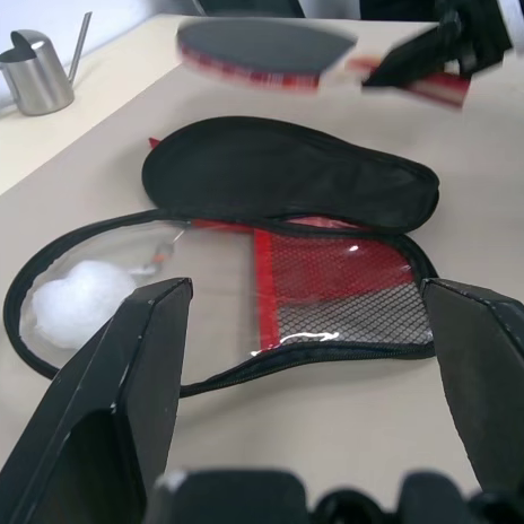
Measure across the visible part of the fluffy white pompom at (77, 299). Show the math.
Actual size: about 5.8 cm
Edges: (43, 334), (113, 264)
Size in pixels = sqrt((113 - 43)^2 + (334 - 264)^2) = 99 px
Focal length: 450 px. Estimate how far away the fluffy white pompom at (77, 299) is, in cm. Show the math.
Distance = focal length * actual size / size in pixels = 450 * 5.8 / 99 = 26.4 cm
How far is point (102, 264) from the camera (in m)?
0.28
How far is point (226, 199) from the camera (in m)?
0.37
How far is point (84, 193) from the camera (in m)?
0.41
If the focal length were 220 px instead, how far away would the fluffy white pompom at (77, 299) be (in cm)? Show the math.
Distance = focal length * actual size / size in pixels = 220 * 5.8 / 99 = 12.9 cm
